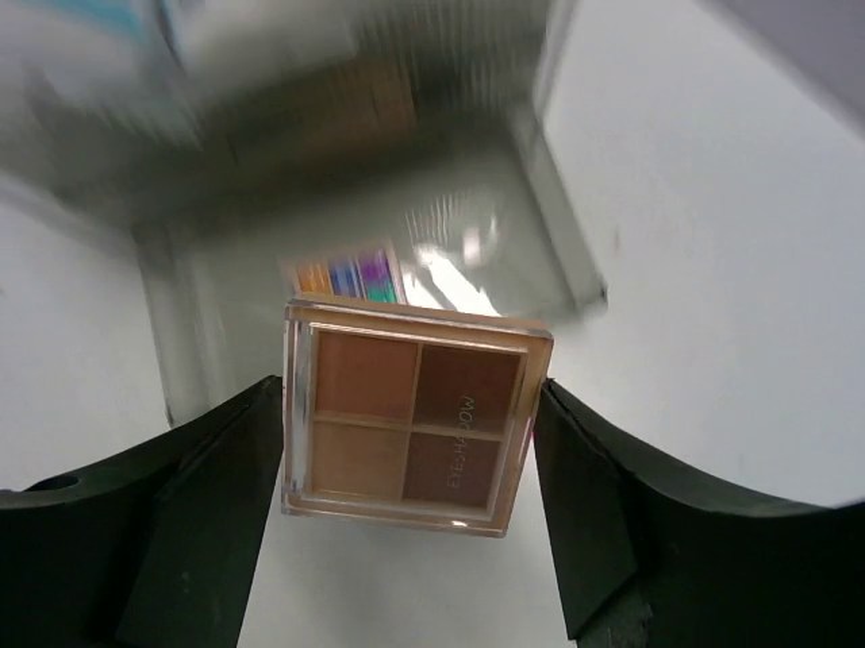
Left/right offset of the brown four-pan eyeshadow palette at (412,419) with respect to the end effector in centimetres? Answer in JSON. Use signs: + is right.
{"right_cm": 0.1}
